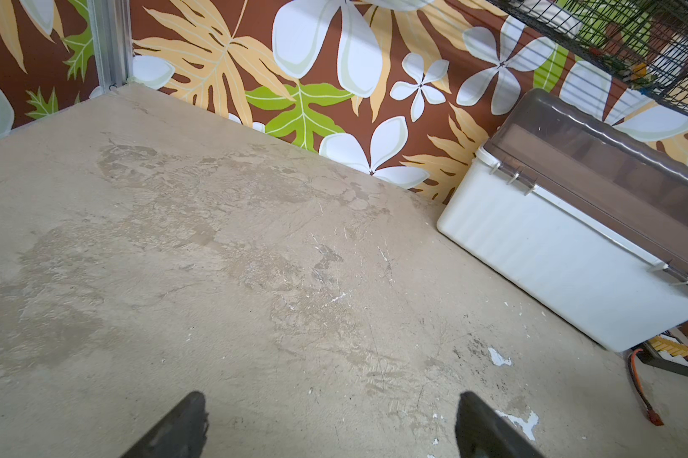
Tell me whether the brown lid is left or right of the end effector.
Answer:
Right
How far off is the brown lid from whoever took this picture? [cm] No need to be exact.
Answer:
35 cm
